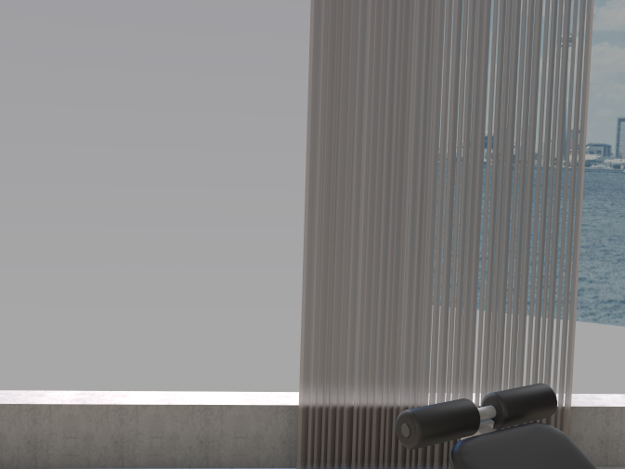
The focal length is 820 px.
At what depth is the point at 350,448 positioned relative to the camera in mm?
3336

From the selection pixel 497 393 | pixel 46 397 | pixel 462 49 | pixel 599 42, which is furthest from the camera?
pixel 599 42

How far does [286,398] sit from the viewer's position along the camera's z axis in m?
3.44

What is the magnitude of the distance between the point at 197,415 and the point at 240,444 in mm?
209

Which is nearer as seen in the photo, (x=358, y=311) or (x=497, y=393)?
(x=497, y=393)

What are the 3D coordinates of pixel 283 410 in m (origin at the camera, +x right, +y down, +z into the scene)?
(-0.11, 0.71, 3.36)

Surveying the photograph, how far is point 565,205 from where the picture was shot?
323 centimetres

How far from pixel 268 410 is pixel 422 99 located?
1385 mm

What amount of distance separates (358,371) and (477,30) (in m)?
1.41

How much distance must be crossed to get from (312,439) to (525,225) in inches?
47.4

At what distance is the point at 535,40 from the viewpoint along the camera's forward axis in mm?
3164

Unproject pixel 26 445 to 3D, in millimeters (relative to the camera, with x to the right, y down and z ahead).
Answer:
(-1120, 828, 3331)

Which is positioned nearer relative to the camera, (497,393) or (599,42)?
(497,393)

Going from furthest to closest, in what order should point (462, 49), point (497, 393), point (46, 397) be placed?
point (46, 397), point (462, 49), point (497, 393)

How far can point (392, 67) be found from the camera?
10.4ft

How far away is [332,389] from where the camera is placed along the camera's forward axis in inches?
129

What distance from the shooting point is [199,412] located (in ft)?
11.0

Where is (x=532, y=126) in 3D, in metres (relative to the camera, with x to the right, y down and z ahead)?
(0.87, -0.42, 3.19)

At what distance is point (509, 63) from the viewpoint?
10.5ft

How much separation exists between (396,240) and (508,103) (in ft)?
2.28

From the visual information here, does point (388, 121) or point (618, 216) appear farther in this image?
point (618, 216)

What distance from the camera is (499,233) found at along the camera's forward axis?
3238 millimetres

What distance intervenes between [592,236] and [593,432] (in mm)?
29492
